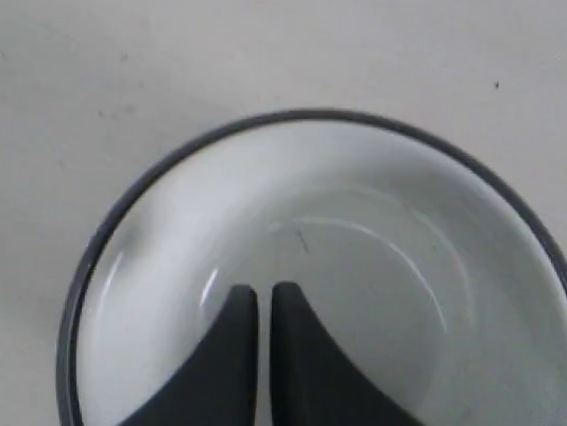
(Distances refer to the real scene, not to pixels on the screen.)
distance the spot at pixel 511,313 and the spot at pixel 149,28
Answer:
It's about 0.206 m.
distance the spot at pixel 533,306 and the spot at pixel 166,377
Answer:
It's about 0.109 m.
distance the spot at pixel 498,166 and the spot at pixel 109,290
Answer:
It's about 0.163 m.
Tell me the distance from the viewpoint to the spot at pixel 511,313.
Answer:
Somewhere near 0.145 m.
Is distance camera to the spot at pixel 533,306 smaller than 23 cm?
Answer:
Yes
